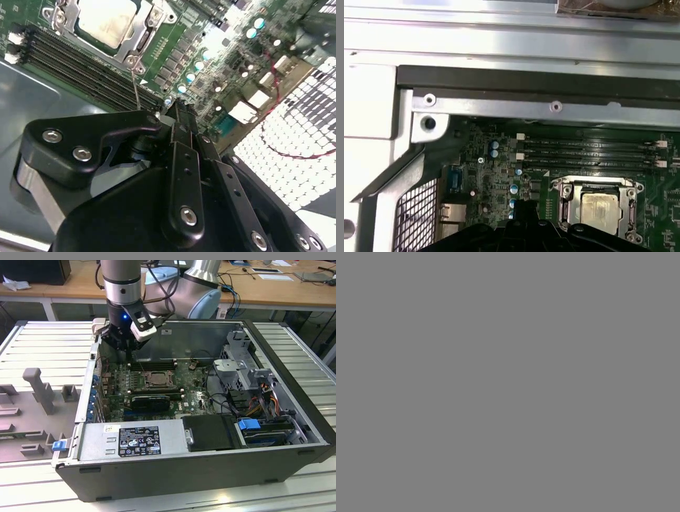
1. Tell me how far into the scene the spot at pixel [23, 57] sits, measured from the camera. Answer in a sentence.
The estimated depth of the spot at pixel [23, 57] from the camera is 7.6 inches.
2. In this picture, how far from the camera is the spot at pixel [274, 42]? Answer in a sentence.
Seen from the camera, the spot at pixel [274, 42] lies at a depth of 7.3 inches.
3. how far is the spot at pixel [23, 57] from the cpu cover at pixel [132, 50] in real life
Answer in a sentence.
The distance separating the cpu cover at pixel [132, 50] and the spot at pixel [23, 57] is roughly 4.0 inches.
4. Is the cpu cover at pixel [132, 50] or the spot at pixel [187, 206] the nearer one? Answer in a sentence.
Comparing how far the cpu cover at pixel [132, 50] and the spot at pixel [187, 206] are from the camera, the nearer is the spot at pixel [187, 206].
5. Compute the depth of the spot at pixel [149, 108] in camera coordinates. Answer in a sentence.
From the lens, the spot at pixel [149, 108] is about 9.0 inches away.
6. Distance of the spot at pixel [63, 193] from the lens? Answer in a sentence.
The estimated depth of the spot at pixel [63, 193] from the camera is 2.6 inches.
